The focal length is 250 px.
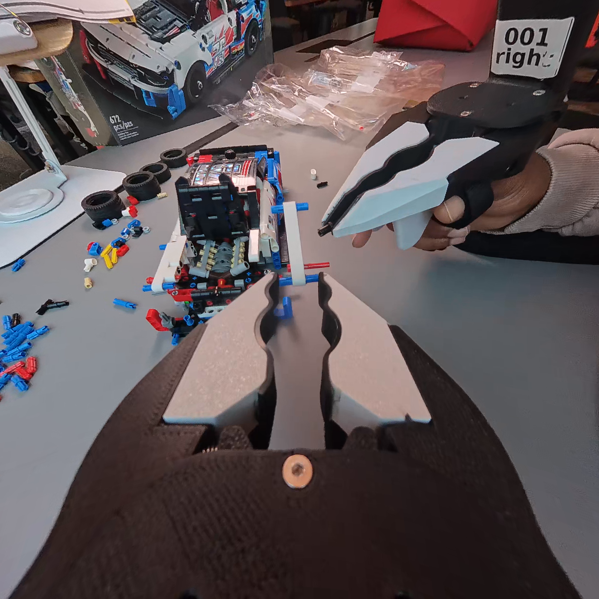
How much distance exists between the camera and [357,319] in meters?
0.097

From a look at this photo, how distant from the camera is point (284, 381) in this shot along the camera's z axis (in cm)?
19.1

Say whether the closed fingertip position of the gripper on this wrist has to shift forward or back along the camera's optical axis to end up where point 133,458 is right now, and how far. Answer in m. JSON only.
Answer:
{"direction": "back", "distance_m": 0.097}

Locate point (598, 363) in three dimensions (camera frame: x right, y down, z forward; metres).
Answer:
(0.225, 0.049, 0.190)

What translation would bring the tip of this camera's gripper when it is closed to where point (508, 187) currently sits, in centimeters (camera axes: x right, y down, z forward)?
(13.9, -6.0, 1.5)

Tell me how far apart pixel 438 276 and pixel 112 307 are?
1.044ft

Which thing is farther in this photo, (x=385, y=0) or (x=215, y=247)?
(x=385, y=0)

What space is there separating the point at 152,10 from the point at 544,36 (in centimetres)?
55.4

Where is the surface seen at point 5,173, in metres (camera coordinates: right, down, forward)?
(-2.309, -0.986, 1.974)

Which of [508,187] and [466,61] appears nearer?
[508,187]

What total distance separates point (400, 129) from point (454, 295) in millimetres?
149

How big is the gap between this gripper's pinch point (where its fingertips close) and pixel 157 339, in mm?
147

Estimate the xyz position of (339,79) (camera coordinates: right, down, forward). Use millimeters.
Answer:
(71, -389, 444)

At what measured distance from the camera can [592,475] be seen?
149 millimetres

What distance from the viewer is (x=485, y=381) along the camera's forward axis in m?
0.185

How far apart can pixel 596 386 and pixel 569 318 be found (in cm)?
6.0

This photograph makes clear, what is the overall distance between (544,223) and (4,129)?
2.125 m

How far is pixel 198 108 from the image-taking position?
521 mm

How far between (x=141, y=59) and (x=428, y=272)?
576 mm

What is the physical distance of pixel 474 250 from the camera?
26.1 centimetres

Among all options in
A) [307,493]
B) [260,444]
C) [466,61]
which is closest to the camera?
[307,493]

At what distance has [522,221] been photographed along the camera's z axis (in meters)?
0.207

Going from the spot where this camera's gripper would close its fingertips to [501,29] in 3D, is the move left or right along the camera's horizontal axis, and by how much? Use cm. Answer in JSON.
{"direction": "right", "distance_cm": 12.1}

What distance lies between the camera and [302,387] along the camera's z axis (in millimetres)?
188

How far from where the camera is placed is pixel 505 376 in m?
0.187

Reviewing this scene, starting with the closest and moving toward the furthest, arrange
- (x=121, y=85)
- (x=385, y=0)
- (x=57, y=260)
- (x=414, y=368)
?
(x=414, y=368) < (x=57, y=260) < (x=121, y=85) < (x=385, y=0)

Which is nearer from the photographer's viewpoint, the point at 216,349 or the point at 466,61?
the point at 216,349
